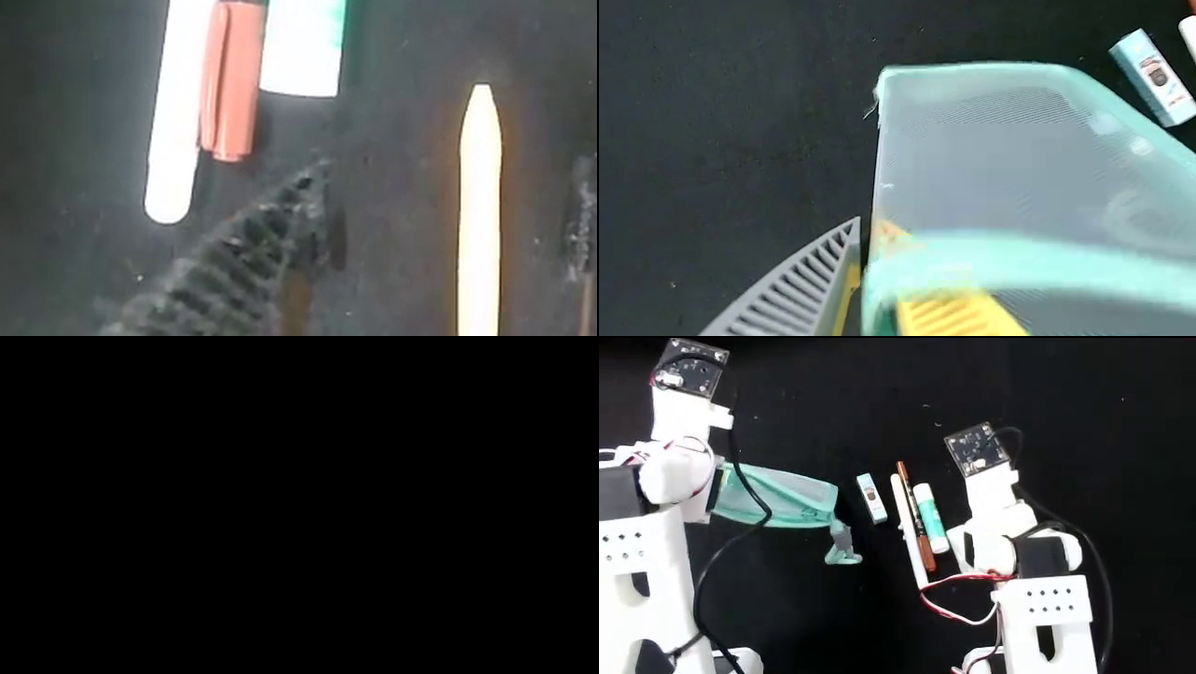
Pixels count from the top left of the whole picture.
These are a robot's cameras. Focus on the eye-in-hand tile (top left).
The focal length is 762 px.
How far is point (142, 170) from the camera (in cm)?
20.0
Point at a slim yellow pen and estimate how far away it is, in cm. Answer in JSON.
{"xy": [480, 251], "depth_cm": 20.5}
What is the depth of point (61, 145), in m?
0.199
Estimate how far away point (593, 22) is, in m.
0.212
